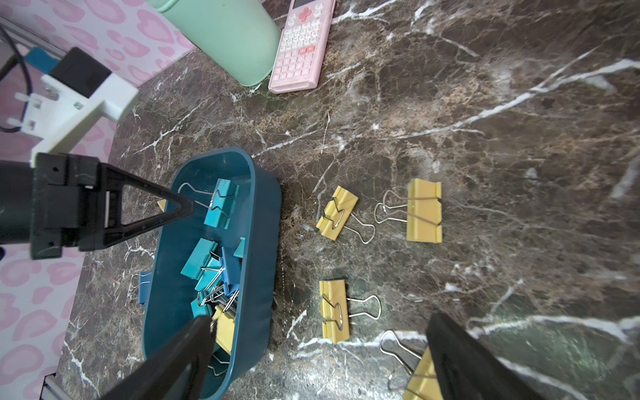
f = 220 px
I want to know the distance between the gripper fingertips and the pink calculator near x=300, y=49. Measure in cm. 32.8 cm.
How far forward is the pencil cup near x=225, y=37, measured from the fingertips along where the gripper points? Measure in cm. 29.6 cm.
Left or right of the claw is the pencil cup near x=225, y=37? Left.
